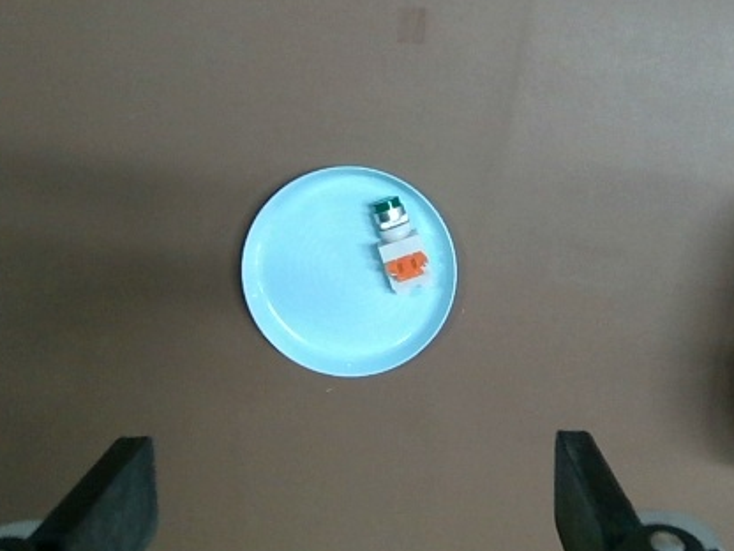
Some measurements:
[request] Does a 3.7 inches opening suffice to grasp the round blue plate across its width?
(A) Yes
(B) No
[reply] (B) No
[request] camera to the round blue plate distance pls
(A) 6.4 inches
(B) 23.6 inches
(C) 12.3 inches
(D) 45.3 inches
[reply] (B) 23.6 inches
